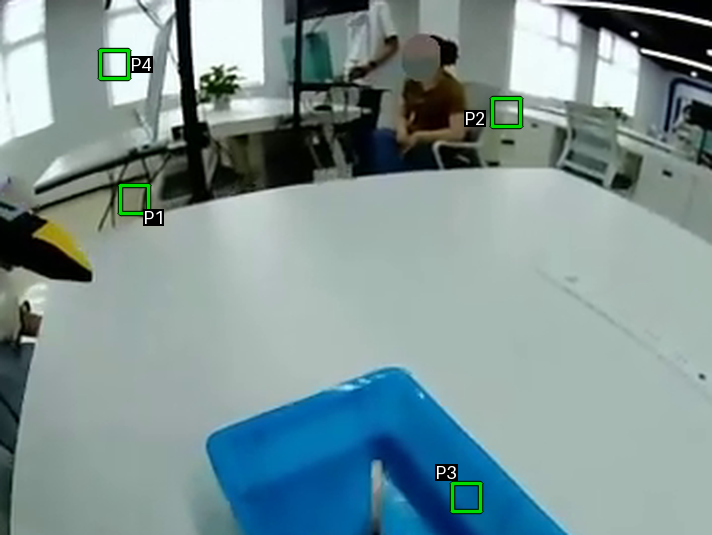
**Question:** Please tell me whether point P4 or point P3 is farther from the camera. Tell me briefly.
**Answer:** point P4

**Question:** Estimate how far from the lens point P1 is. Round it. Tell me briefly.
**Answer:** Estimated at 3.1 m.

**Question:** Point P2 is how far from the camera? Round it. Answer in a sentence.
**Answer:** It's roughly 3.1 m from the lens.

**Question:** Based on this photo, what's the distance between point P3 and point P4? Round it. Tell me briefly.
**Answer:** 4.3 m or so.

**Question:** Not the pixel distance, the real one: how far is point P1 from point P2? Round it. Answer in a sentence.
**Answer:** My estimate is 3.1 m.

